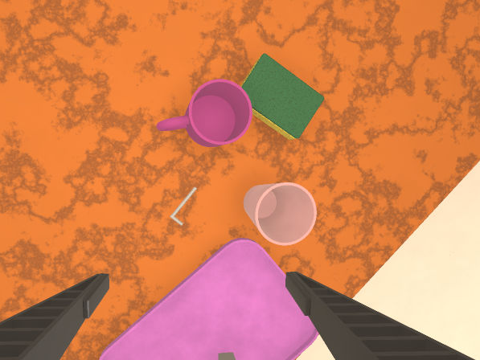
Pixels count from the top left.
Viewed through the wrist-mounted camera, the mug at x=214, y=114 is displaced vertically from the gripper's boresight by twelve centimetres up.
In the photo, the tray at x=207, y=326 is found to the right of the gripper.
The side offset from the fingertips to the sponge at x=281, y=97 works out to ten centimetres right.
